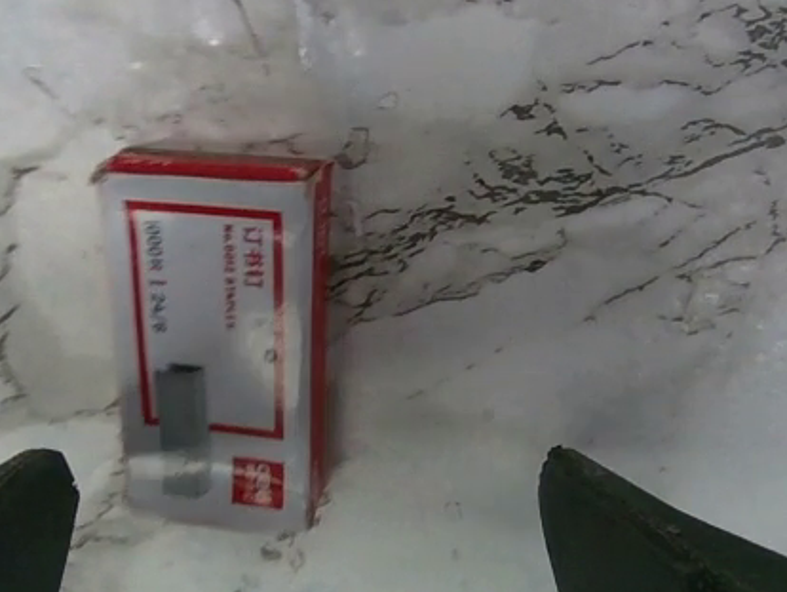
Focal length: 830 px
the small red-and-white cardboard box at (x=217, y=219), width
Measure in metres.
about 0.038 m
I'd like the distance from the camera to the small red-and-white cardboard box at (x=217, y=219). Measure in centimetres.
about 13.6 cm
